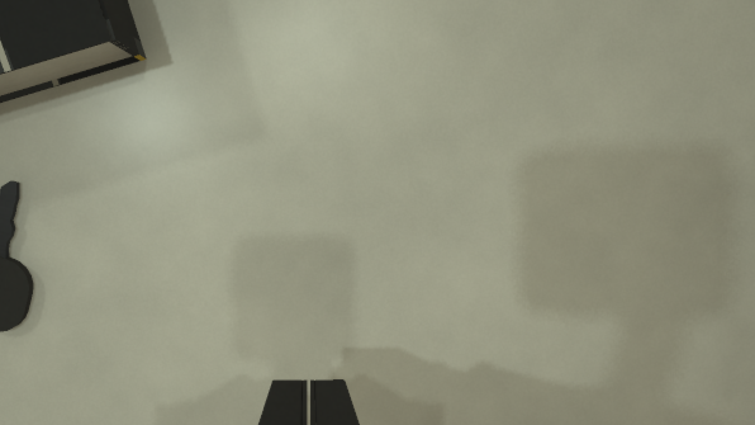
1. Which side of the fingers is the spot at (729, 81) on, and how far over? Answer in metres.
right 0.146 metres
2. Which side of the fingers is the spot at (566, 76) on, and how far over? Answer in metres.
right 0.089 metres
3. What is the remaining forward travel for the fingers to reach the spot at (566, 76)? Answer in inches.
approx. 2.4 inches
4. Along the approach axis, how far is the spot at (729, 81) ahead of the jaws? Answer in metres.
approx. 0.061 metres
